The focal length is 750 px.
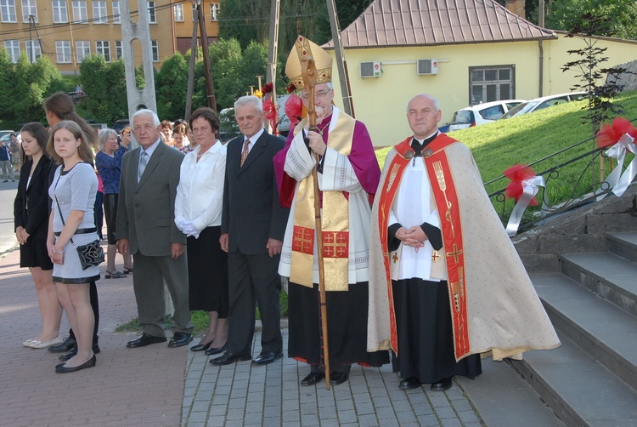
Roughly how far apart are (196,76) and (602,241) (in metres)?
42.5

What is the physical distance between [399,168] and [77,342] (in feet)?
10.2

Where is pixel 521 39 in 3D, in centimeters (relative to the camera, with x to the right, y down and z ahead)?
(711, -609, 2630)

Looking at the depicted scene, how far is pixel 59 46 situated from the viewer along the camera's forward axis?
6391 cm

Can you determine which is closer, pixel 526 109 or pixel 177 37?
pixel 526 109

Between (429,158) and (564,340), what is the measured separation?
174cm

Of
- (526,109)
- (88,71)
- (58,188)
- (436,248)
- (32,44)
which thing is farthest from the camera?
(32,44)

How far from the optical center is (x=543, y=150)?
36.0 ft

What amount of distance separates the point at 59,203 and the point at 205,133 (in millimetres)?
1295

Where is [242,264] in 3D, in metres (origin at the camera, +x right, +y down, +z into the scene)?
(-0.60, 0.40, 5.93)

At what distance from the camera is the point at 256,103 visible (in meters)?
5.88

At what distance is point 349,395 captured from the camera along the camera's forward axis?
524cm

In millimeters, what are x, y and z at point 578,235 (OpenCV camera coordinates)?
(2358, 196, 6789)

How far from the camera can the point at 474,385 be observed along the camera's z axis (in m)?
5.21

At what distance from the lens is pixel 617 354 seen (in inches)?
185

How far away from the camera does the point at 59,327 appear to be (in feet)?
24.2

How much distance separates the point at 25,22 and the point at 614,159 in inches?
2494

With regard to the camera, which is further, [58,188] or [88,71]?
[88,71]

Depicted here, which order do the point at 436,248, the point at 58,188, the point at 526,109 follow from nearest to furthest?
the point at 436,248 → the point at 58,188 → the point at 526,109

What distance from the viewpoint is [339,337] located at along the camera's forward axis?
17.6 feet

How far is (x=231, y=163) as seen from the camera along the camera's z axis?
5.92m

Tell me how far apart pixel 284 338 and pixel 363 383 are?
4.60ft

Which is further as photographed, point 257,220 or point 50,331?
point 50,331
